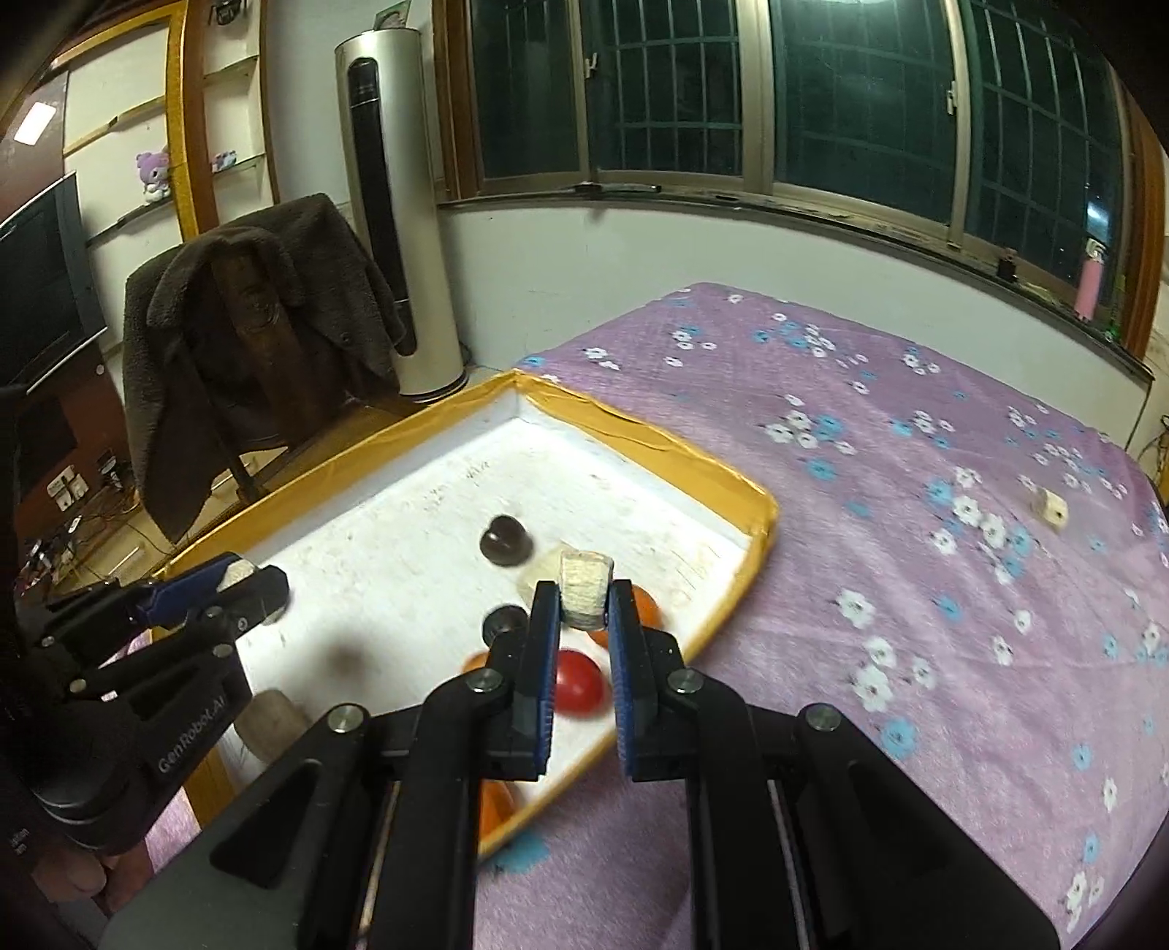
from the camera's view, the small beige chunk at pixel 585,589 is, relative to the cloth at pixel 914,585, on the left.
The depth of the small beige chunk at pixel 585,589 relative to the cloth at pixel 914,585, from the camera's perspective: closer.
